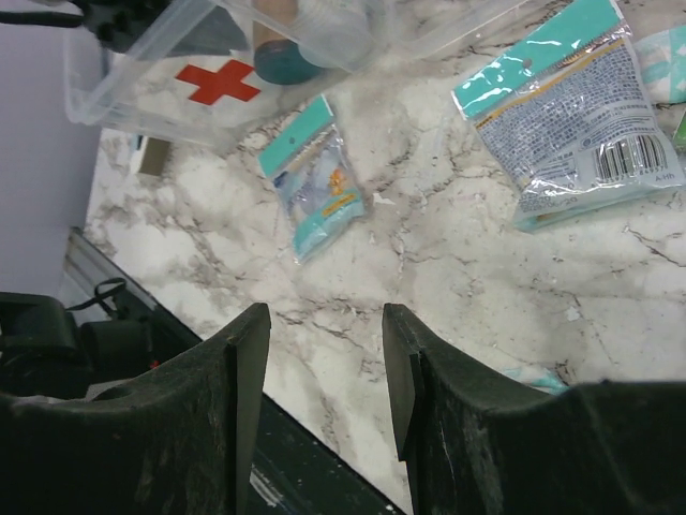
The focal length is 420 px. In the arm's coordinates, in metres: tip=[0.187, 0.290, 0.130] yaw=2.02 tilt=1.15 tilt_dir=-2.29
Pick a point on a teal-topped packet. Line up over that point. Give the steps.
Teal-topped packet: pixel (306, 165)
Spot straight below the gripper: (464, 308)
Error right in the picture ≈ -0.106 m
Error up in the picture ≈ 0.102 m
Picture right, in the arm's axes = (cos(yaw), sin(yaw)) = (cos(2.02), sin(2.02)) = (-0.434, 0.901)
Picture up, in the arm's axes = (-sin(yaw), cos(yaw)) = (-0.901, -0.434)
Move = error right · picture right + error up · picture up = -0.106 · (-0.434, 0.901) + 0.102 · (-0.901, -0.434) = (-0.046, -0.140) m
New position = tip + move = (0.187, 0.290) + (-0.046, -0.140) = (0.141, 0.150) m
Distance to move = √((-0.046)² + (-0.140)²) = 0.147 m
Lined up to begin with (within 0.02 m)? 0.147 ≥ 0.02, so no
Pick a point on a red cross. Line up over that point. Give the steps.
Red cross: pixel (212, 85)
Spot straight below the gripper: (464, 308)
Error right in the picture ≈ -0.141 m
Error up in the picture ≈ 0.152 m
Picture right, in the arm's axes = (cos(yaw), sin(yaw)) = (cos(2.02), sin(2.02)) = (-0.434, 0.901)
Picture up, in the arm's axes = (-sin(yaw), cos(yaw)) = (-0.901, -0.434)
Move = error right · picture right + error up · picture up = -0.141 · (-0.434, 0.901) + 0.152 · (-0.901, -0.434) = (-0.076, -0.193) m
New position = tip + move = (0.187, 0.290) + (-0.076, -0.193) = (0.111, 0.097) m
Distance to move = √((-0.076)² + (-0.193)²) = 0.207 m
Lined up to begin with (within 0.02 m)? 0.207 ≥ 0.02, so no
